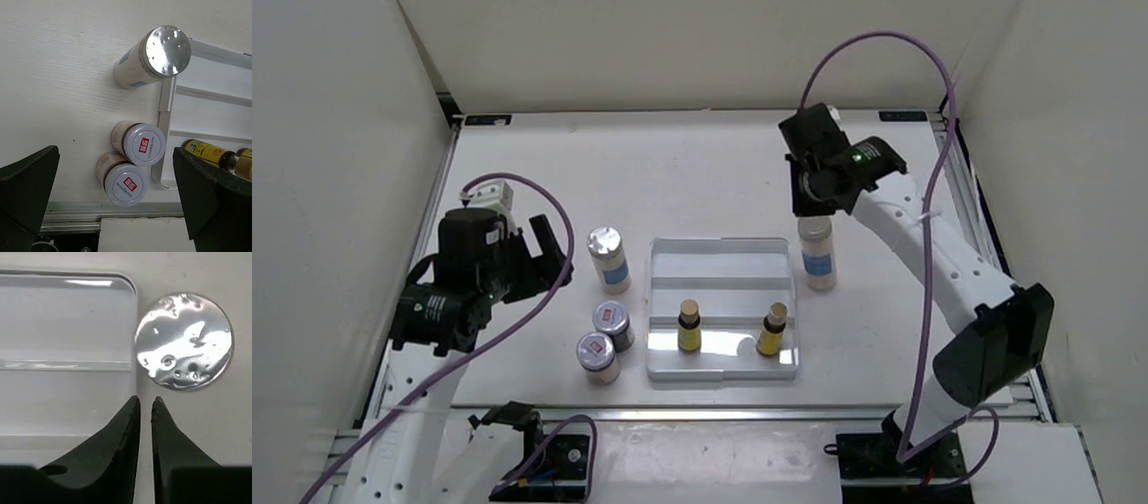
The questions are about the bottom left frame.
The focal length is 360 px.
**How much jaw opening does the silver lid near (185, 342) require?**
Probably around 3.9in.

